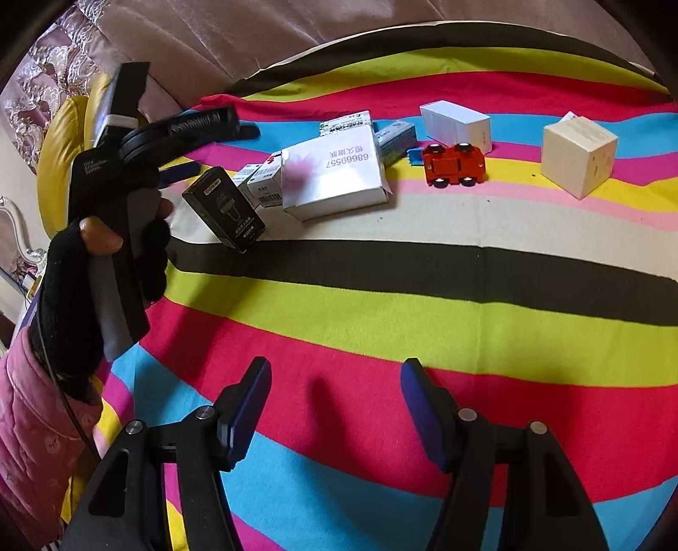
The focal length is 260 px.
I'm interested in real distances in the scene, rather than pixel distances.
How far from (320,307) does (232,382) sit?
0.276 ft

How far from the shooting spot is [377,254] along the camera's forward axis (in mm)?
184

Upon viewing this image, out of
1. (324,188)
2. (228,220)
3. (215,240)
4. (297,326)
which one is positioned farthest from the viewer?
(215,240)

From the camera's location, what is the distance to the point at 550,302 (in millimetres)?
116

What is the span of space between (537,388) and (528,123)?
0.302 metres

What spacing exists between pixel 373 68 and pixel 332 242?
10.73 inches

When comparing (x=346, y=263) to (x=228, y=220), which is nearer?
(x=346, y=263)

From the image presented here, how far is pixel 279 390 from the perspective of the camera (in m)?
0.152

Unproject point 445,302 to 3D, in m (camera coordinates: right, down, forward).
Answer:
(0.065, 0.007, 0.144)

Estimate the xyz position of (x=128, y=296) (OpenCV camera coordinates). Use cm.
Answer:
(-13.6, 0.4, 13.1)

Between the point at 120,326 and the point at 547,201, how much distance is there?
0.327m

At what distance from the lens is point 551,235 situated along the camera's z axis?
0.137m

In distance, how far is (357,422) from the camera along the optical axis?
0.412 ft

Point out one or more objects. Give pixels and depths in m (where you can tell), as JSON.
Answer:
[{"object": "large white flat box", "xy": [334, 176], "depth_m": 0.196}, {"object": "striped cloth", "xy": [381, 296], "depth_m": 0.163}, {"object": "cream cube box", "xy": [578, 154]}, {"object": "white oblong box", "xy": [456, 121], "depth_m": 0.193}, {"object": "beige curtain", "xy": [254, 38]}, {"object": "black box", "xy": [224, 209], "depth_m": 0.219}]

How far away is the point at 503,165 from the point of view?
7.52 inches

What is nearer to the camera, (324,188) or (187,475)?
(187,475)

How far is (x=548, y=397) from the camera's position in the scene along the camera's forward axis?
0.091 m

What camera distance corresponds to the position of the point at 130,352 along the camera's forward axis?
0.240 metres
